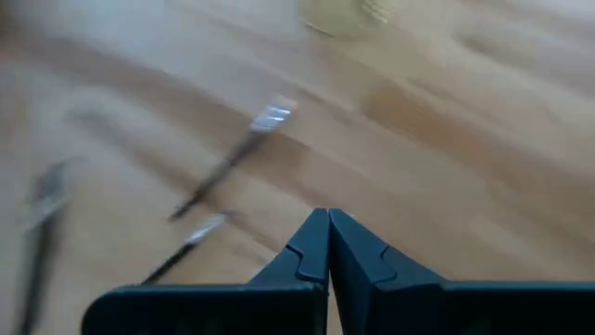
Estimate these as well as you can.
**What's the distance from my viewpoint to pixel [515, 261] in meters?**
0.212 meters

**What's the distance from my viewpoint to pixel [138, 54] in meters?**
0.291 meters

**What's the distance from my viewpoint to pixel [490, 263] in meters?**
0.214 meters

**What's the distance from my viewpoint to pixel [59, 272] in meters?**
0.257 meters

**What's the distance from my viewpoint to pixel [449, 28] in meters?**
0.253 meters

